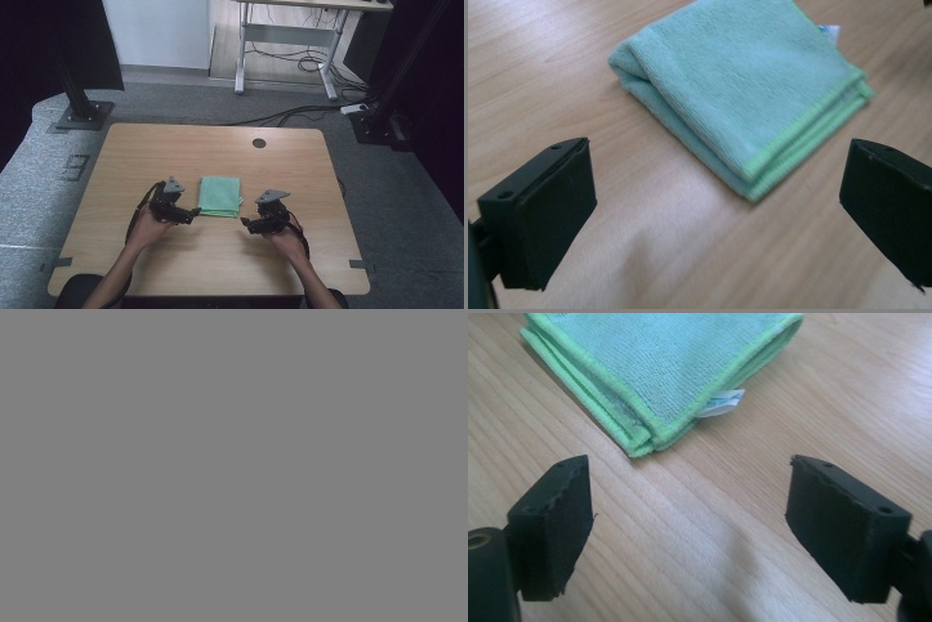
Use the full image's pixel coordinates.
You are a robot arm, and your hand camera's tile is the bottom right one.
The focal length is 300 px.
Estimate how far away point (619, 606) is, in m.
0.119
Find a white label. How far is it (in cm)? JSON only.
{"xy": [721, 403], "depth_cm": 14.8}
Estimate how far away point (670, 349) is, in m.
0.157
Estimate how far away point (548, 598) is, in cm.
6.9
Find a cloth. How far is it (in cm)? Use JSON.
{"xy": [662, 355], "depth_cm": 15.6}
